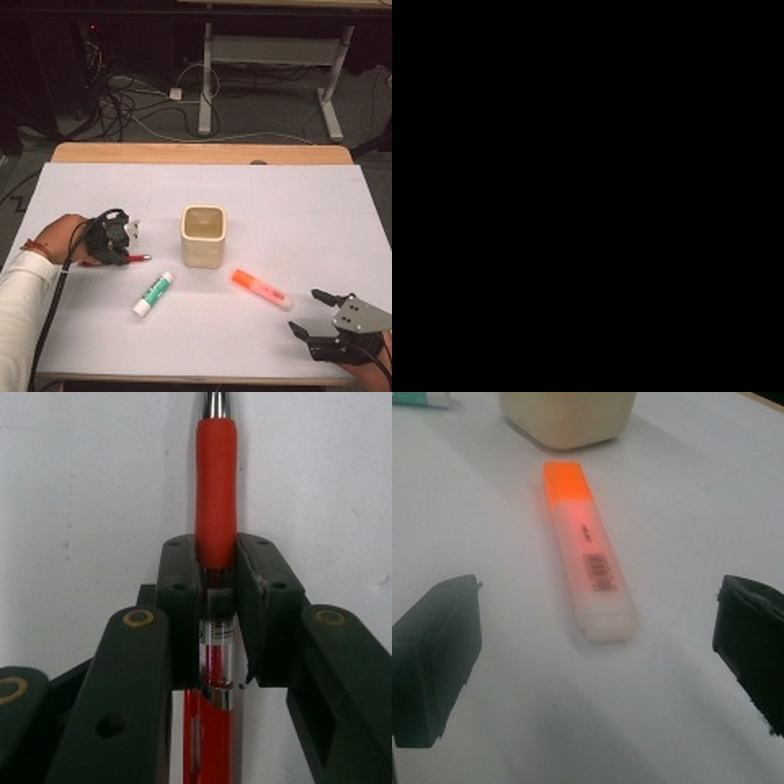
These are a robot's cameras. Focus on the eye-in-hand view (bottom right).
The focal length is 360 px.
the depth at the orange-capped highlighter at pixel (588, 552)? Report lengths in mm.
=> 163 millimetres
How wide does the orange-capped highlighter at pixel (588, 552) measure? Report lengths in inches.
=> 0.9 inches
